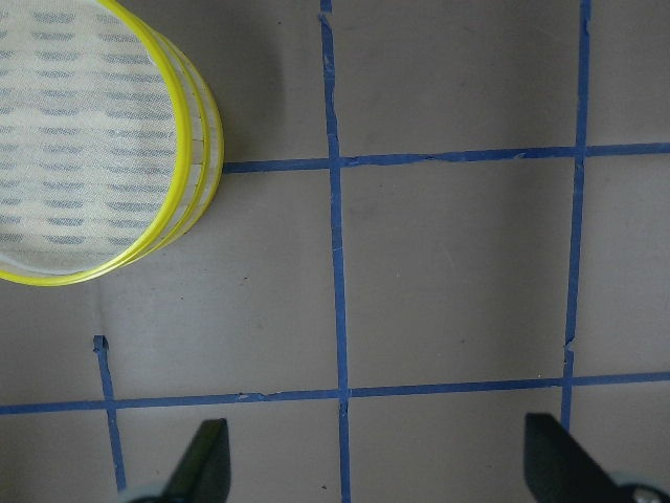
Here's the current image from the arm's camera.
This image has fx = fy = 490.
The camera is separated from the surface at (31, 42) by 0.359m.
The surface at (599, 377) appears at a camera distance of 0.514m.
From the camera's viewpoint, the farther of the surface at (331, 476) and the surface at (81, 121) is the surface at (331, 476).
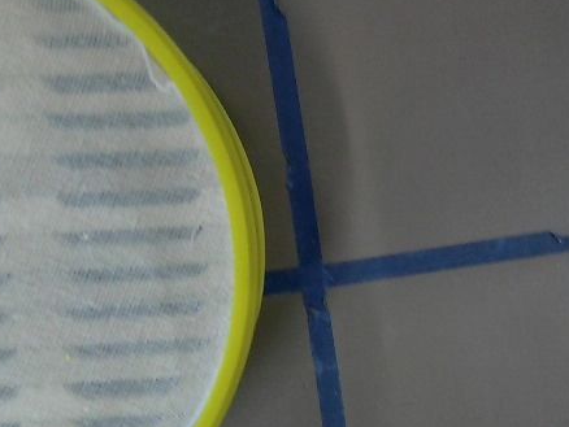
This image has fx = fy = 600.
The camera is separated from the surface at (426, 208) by 0.247m.
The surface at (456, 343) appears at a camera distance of 0.252m.
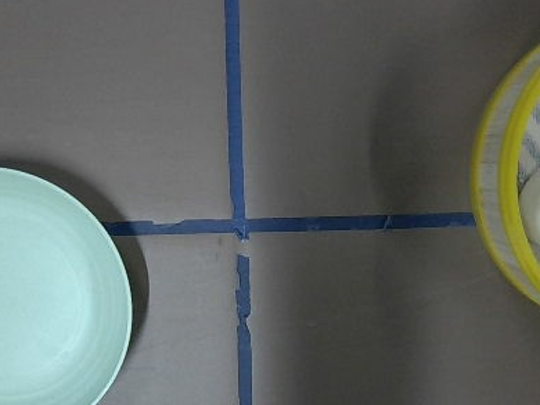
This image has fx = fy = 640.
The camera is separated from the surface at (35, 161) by 0.461m.
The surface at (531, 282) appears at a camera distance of 0.413m.
